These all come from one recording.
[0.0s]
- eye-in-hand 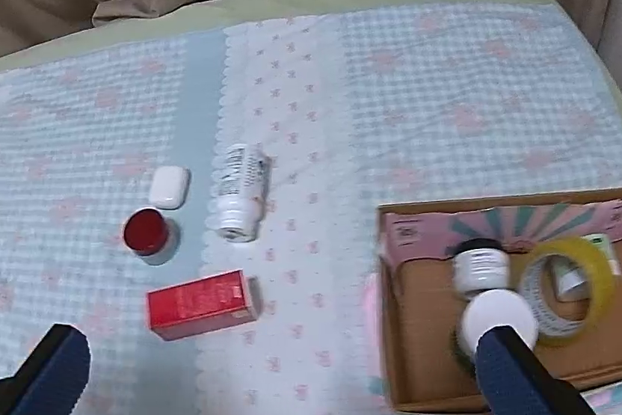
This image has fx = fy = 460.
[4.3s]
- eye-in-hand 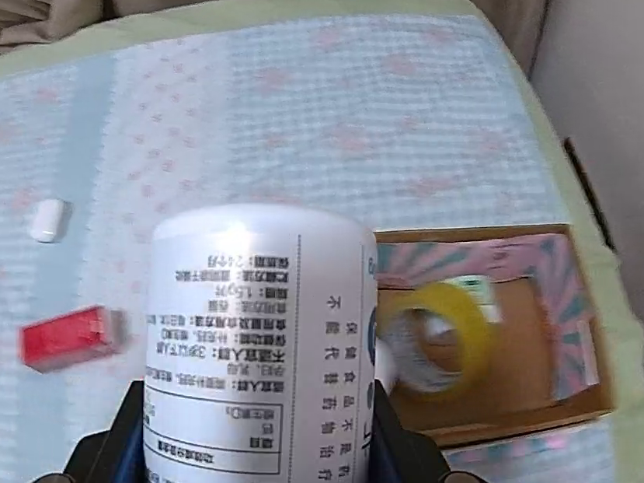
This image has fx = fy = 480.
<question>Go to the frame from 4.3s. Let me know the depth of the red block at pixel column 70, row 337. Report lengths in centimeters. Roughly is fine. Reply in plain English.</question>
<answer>The depth at the red block at pixel column 70, row 337 is 45 cm.</answer>
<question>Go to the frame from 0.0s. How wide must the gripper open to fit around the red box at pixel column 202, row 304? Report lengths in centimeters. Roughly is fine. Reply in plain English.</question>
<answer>From the image, the width of the red box at pixel column 202, row 304 is estimated at 5 cm.</answer>
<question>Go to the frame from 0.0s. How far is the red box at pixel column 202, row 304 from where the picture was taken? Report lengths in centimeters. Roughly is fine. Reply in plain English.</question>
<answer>The depth at the red box at pixel column 202, row 304 is 44 cm.</answer>
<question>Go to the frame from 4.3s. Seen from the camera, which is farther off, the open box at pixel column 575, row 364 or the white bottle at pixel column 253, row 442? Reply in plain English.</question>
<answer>Given the open box at pixel column 575, row 364 and the white bottle at pixel column 253, row 442, the farther one from the lens is the open box.</answer>
